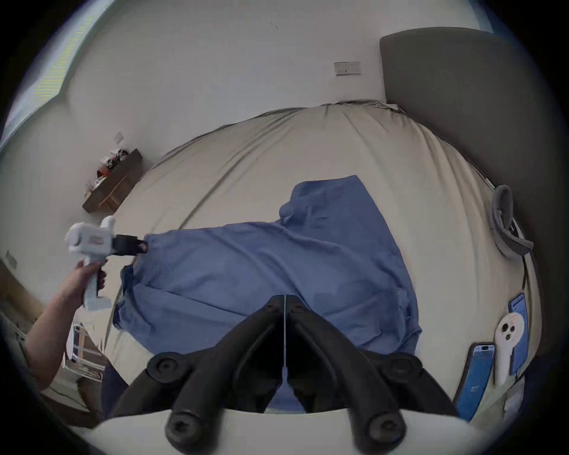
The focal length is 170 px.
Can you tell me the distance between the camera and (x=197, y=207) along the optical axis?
0.456 metres

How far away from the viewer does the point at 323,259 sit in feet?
0.872

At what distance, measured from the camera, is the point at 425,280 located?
0.196 metres

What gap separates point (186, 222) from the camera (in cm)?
42.8

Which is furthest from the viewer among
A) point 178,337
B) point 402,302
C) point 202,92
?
point 202,92

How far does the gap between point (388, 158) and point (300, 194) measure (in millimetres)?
295

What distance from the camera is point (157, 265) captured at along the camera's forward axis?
13.09 inches

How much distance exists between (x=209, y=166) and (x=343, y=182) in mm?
547

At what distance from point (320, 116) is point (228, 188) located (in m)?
0.655

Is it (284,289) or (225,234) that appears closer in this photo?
(284,289)

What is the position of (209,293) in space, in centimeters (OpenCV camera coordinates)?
(-13.3, 11.6, 26.4)

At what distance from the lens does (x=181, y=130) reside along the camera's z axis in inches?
43.39

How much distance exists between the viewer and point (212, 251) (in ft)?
1.063

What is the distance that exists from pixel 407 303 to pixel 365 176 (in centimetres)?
30.2

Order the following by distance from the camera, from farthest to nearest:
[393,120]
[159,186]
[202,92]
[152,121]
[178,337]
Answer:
[152,121], [202,92], [159,186], [393,120], [178,337]

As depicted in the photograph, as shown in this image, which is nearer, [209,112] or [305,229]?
[305,229]

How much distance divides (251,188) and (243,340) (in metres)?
0.420

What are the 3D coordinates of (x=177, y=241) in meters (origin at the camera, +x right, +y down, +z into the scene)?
(-0.269, 0.033, 0.369)

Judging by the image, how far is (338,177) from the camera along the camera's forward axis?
1.281 feet

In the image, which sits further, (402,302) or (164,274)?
(164,274)

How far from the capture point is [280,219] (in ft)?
1.124

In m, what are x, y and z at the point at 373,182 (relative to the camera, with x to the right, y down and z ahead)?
(0.210, -0.106, 0.352)

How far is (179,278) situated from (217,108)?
1.249 metres
